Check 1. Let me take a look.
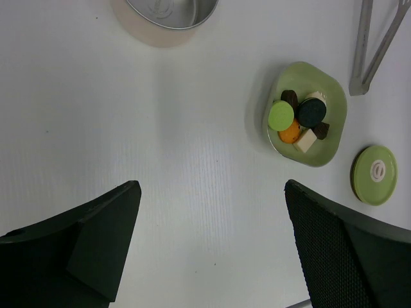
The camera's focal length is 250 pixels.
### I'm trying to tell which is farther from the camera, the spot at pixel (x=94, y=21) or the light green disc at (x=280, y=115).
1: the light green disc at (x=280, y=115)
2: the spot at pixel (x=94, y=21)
1

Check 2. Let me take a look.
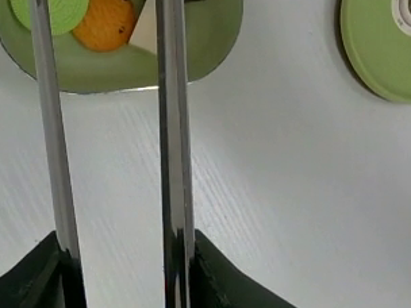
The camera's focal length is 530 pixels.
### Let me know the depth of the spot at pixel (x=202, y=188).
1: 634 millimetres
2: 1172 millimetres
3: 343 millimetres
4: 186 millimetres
3

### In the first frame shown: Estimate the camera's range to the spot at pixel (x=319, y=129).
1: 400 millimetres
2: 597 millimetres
1

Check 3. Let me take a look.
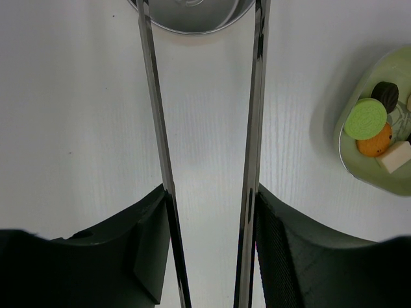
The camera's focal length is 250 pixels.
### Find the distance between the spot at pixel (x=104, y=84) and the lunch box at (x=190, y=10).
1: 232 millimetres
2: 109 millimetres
2

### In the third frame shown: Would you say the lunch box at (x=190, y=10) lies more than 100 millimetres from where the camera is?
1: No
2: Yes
2

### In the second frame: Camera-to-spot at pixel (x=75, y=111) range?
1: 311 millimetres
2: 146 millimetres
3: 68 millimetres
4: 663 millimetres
1

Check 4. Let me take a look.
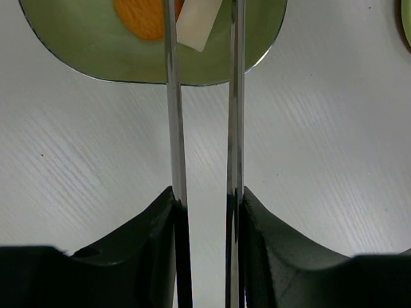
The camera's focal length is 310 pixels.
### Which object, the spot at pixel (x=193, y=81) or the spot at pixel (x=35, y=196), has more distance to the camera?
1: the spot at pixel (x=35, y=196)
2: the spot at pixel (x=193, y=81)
1

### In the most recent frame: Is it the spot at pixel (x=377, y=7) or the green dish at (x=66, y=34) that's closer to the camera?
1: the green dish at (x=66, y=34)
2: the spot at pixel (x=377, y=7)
1

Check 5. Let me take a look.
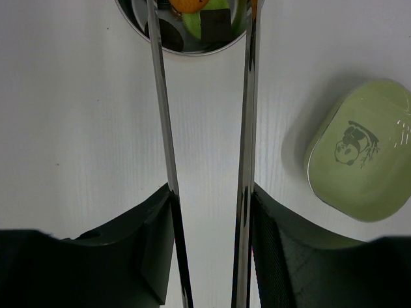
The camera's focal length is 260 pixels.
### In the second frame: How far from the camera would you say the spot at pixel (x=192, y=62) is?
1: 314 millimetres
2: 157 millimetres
1

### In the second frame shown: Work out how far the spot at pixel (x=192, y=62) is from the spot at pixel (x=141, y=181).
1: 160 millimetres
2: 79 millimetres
2

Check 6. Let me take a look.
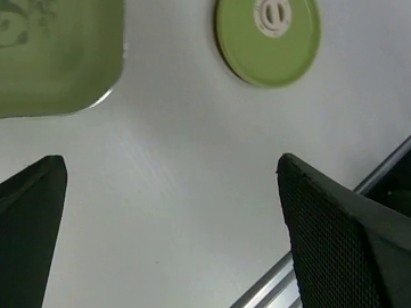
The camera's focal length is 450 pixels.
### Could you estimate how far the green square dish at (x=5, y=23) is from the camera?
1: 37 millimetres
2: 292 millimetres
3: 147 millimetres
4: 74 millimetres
2

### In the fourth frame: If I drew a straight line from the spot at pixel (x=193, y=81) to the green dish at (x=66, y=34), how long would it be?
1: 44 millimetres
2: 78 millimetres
2

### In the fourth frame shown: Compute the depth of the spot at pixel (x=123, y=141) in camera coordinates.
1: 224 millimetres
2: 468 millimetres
1

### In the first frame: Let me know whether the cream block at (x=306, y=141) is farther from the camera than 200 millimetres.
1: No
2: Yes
2

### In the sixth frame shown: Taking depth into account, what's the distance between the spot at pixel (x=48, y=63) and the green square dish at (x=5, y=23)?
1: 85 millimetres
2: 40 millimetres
2

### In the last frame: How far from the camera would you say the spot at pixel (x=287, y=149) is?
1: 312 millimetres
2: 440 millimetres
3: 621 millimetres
2

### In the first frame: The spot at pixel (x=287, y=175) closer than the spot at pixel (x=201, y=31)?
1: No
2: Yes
1

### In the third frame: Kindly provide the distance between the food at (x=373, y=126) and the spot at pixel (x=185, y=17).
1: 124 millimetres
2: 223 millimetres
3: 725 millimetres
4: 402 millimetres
2

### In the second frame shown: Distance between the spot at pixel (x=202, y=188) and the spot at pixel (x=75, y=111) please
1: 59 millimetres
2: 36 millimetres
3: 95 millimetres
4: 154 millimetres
3

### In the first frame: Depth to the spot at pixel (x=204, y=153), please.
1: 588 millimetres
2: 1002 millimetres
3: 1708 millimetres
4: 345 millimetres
4

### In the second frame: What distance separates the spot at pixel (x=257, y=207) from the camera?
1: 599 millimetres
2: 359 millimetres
2

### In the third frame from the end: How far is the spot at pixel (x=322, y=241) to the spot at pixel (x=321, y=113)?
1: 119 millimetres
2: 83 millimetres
1

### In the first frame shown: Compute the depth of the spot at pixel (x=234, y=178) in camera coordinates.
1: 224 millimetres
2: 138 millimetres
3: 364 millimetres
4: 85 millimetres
3

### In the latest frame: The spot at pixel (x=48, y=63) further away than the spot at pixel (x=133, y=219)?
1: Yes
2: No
2

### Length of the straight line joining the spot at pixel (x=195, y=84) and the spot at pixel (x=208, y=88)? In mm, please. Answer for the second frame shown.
9 millimetres.

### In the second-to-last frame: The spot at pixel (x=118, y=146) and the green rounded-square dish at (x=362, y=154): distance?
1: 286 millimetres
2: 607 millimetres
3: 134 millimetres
1

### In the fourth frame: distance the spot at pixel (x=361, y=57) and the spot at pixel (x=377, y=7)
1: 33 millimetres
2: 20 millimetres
1

